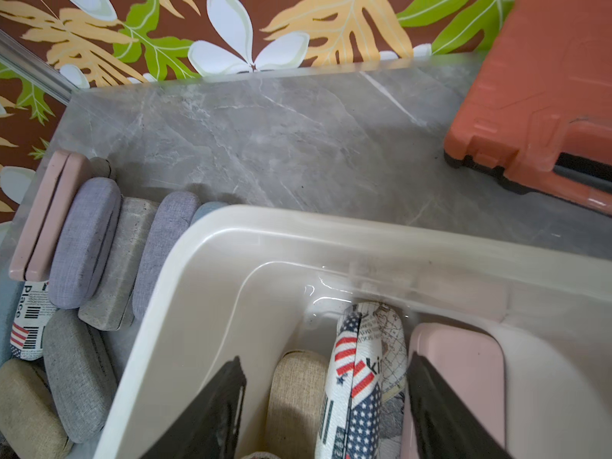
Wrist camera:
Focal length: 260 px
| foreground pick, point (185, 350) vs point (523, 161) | point (185, 350) |
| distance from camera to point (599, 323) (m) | 0.093 |
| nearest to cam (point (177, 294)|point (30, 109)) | point (177, 294) |
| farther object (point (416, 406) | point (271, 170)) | point (271, 170) |
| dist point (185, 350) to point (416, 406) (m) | 0.115 |
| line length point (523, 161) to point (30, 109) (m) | 0.856 |
